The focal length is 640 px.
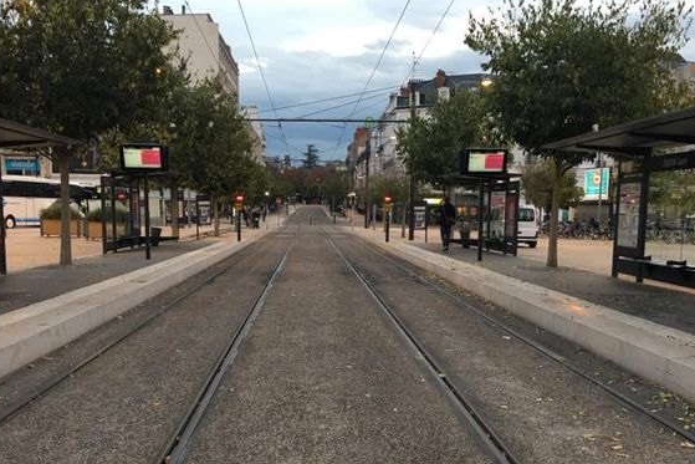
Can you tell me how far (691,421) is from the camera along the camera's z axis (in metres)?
5.26

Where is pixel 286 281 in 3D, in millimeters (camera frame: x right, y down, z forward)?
(-1430, 1166, 14973)

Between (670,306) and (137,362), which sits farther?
(670,306)

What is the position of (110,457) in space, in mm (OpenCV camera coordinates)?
(-1641, 1554, 4407)

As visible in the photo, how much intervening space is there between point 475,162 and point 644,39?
19.4 ft

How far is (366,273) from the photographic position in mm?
17236

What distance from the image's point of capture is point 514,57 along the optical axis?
14687 millimetres

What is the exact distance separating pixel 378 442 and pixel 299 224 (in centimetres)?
6575

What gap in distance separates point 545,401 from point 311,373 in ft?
7.52

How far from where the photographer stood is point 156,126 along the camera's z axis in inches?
832

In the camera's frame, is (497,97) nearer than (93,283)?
No

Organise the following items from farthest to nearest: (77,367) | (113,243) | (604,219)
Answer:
(604,219)
(113,243)
(77,367)

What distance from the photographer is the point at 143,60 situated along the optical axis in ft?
49.3

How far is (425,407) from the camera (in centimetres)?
556

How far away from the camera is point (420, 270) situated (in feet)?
59.5

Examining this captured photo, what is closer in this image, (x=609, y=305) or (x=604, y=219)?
(x=609, y=305)

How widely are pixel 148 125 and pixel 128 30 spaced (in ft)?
14.7

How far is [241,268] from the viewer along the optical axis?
739 inches

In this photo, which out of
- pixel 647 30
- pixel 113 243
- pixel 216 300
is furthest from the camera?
pixel 113 243

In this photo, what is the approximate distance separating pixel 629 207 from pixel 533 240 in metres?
17.5

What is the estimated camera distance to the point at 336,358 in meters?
7.25

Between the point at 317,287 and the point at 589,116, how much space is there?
7315mm

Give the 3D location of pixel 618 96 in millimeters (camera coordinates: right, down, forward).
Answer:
(5899, -2951, 13937)
